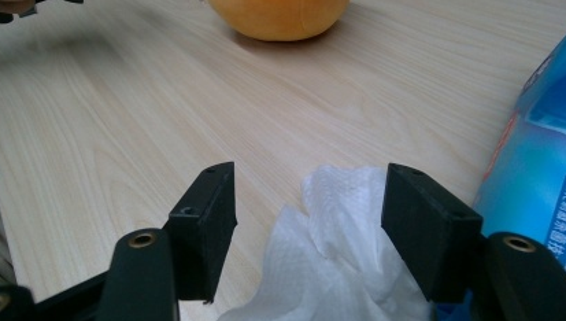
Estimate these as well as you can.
The spot at pixel column 156, row 89 or the spot at pixel column 73, row 235, which one's closer?
spot at pixel column 73, row 235
How far does the spot at pixel column 70, row 66 lie from the point of view of this shot? (Unit: inches) Digits only.
12
Which one is farther, camera-wise: the spot at pixel column 469, row 284 or the spot at pixel column 88, row 106?
spot at pixel column 88, row 106
Okay, the spot at pixel column 437, row 283 versus the spot at pixel column 158, row 211: which one's closer to the camera?
spot at pixel column 437, row 283
What's the distance between the spot at pixel column 88, row 106 and the spot at pixel column 70, row 66? (Unit: inches) Digits only.
3
